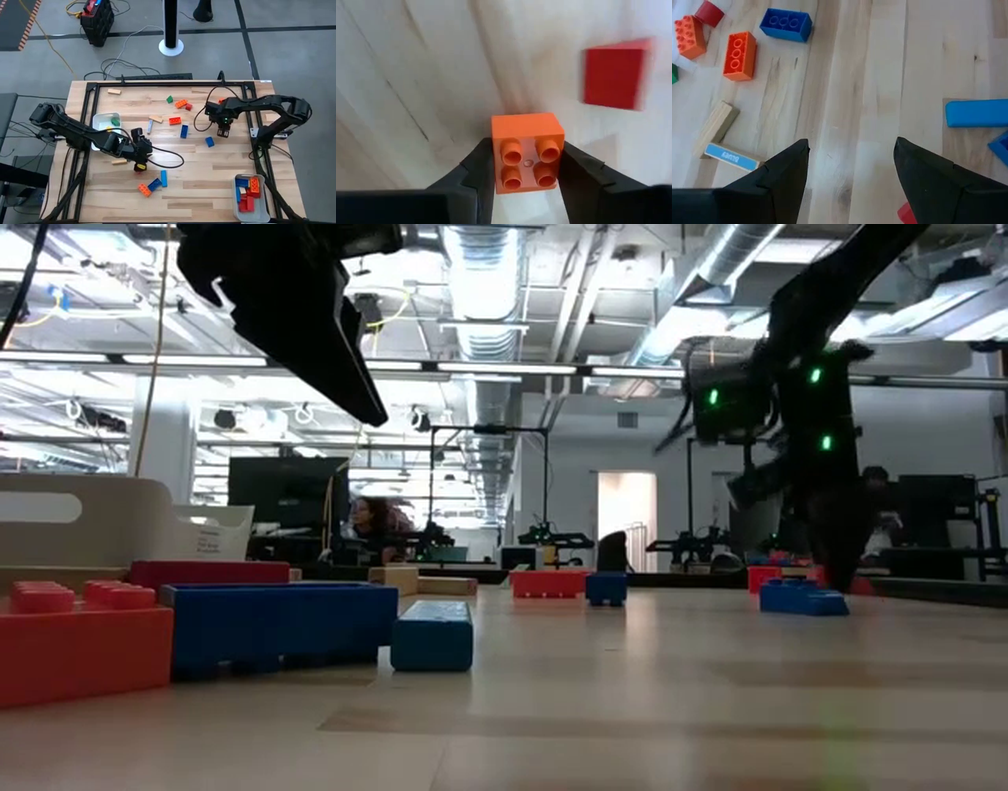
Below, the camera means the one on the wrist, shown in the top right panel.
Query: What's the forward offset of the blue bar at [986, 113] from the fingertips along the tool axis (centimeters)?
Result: That'd be 8.5 centimeters.
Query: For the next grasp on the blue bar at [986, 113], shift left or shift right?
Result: Right, that's it.
